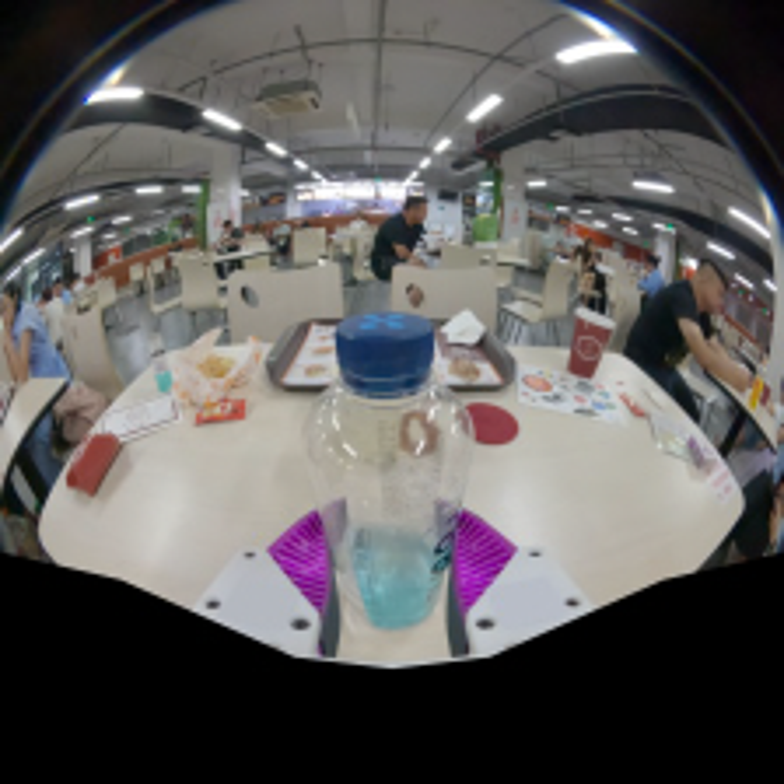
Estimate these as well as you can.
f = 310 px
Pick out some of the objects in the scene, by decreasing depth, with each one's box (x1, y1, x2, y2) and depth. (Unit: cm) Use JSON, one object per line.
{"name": "beige chair", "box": [294, 228, 326, 266], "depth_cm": 345.2}
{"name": "beige chair", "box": [500, 262, 570, 343], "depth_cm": 180.6}
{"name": "beige chair", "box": [178, 256, 228, 332], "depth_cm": 178.4}
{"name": "beige chair", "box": [438, 245, 497, 270], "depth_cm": 172.8}
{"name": "beige chair", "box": [392, 266, 497, 332], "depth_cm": 82.1}
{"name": "beige chair", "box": [228, 262, 343, 343], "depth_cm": 79.1}
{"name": "crumpled white napkin", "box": [441, 312, 486, 346], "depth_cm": 62.2}
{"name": "brown serving tray", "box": [266, 318, 514, 392], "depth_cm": 51.0}
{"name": "red paper cup", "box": [567, 308, 616, 378], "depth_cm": 47.4}
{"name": "small clear bottle", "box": [150, 332, 172, 396], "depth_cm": 41.5}
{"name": "red round coaster", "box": [466, 402, 518, 444], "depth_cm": 40.2}
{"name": "red sauce packet", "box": [196, 399, 245, 427], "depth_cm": 38.6}
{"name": "food in paper wrapper", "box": [172, 329, 262, 410], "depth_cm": 38.3}

